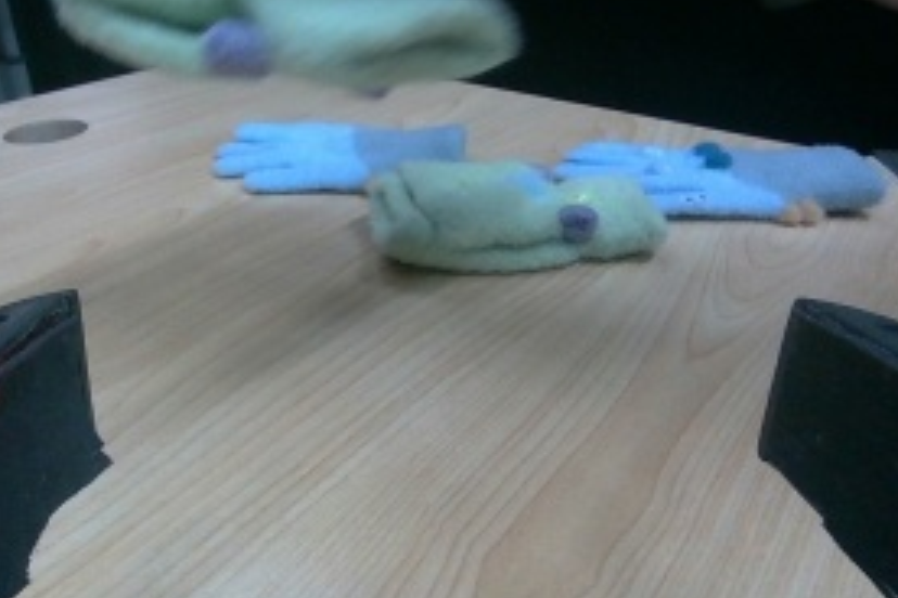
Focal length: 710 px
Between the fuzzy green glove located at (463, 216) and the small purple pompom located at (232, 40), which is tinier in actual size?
The small purple pompom.
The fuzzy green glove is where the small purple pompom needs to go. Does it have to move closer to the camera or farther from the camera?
Farther.
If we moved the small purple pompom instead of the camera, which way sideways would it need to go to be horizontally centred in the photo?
Right.
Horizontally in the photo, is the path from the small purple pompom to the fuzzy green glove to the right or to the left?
Right.
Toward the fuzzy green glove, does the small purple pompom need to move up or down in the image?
Down.
